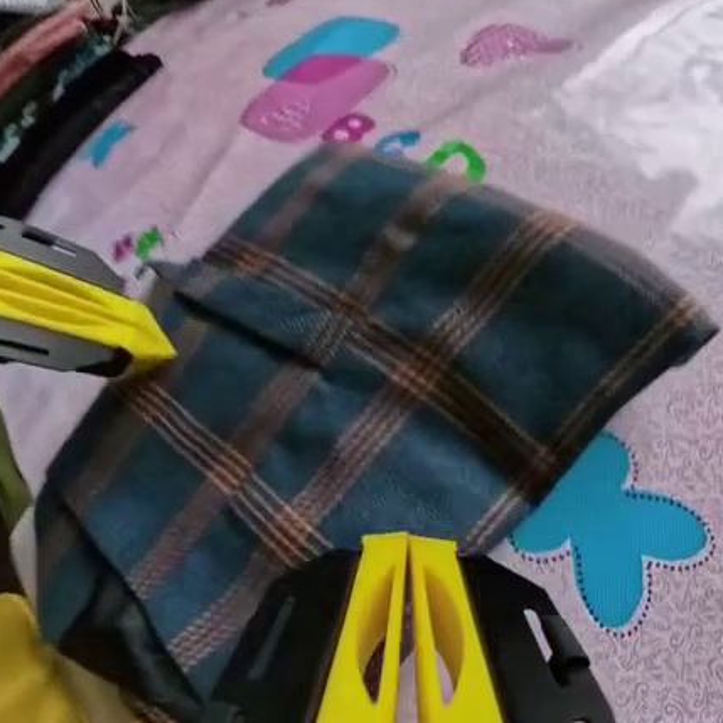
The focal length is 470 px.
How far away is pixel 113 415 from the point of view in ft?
0.878

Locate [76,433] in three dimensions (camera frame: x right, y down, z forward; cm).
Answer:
(-18.1, 3.3, 27.4)

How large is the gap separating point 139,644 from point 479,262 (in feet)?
0.806

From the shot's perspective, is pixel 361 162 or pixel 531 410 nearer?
pixel 531 410

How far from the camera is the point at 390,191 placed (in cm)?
25.3

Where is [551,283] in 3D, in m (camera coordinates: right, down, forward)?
(0.080, -0.037, 0.199)

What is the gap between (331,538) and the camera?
203mm

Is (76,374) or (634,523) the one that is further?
(76,374)

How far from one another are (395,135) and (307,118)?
10.5 cm

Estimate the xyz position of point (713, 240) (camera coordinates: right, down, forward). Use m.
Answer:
(0.204, -0.091, 0.243)

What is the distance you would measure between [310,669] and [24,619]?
36.1 cm

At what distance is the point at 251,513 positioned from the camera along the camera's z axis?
0.220 meters

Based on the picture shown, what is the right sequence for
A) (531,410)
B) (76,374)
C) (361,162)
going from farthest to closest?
(76,374) > (361,162) > (531,410)

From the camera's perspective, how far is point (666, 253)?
248mm

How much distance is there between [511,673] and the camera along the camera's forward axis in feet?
0.212

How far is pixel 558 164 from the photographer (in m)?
0.301

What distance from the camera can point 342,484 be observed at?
21.3 cm

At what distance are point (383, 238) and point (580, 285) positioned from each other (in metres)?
0.099

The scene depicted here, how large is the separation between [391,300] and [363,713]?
0.637 ft

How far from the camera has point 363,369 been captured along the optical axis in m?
0.229

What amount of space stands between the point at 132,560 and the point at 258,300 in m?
0.154

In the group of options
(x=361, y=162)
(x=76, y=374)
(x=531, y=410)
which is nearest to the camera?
(x=531, y=410)
